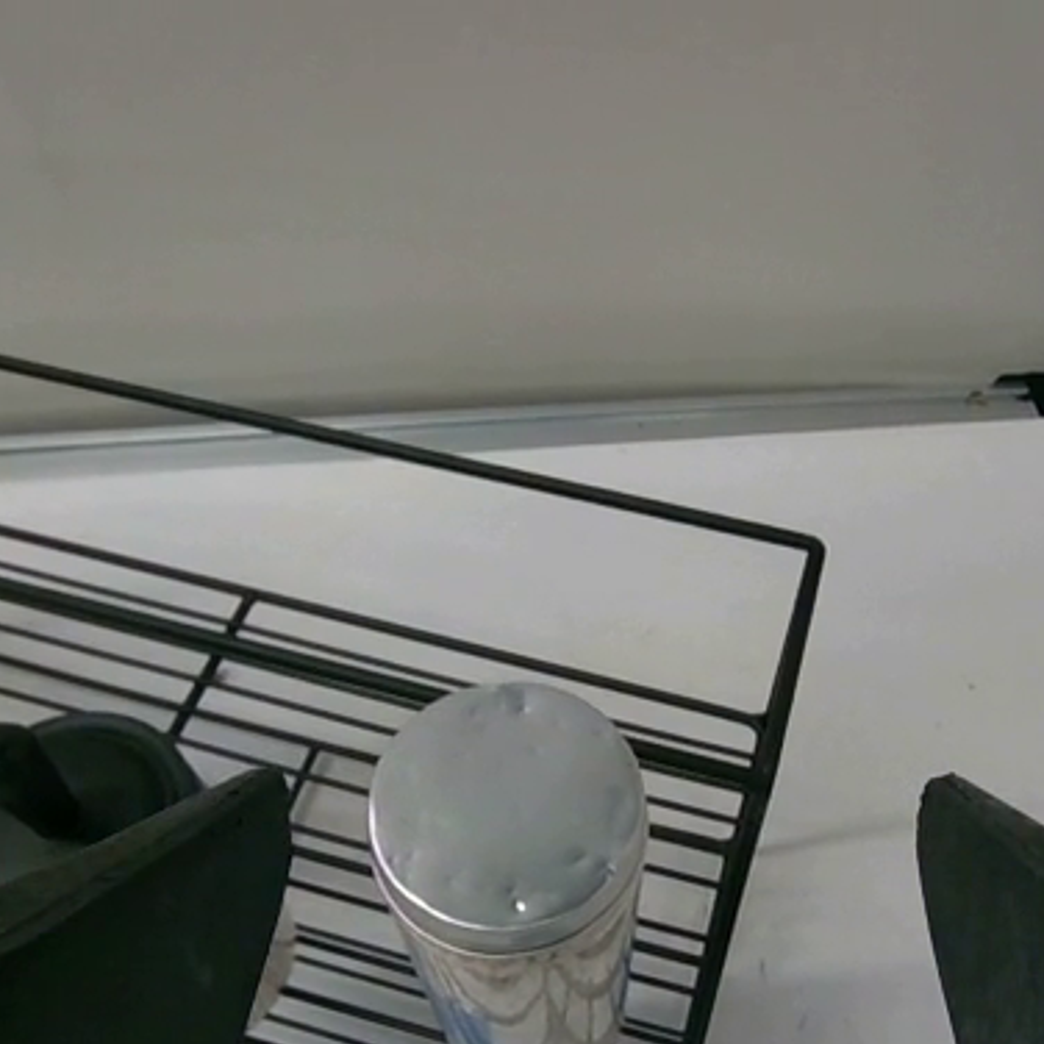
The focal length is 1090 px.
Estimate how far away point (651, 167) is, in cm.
55.4
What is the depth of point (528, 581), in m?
0.607
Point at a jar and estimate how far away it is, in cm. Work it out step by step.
Pixel: (509, 803)
Opposite edges: (381, 888), (637, 888)
Size in the image = 637 - 381 = 256 px
Real size: about 5.2 cm
Distance = focal length * real size / size in the image = 1090 * 5.2 / 256 = 22.1 cm
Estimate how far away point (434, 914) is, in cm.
21.3
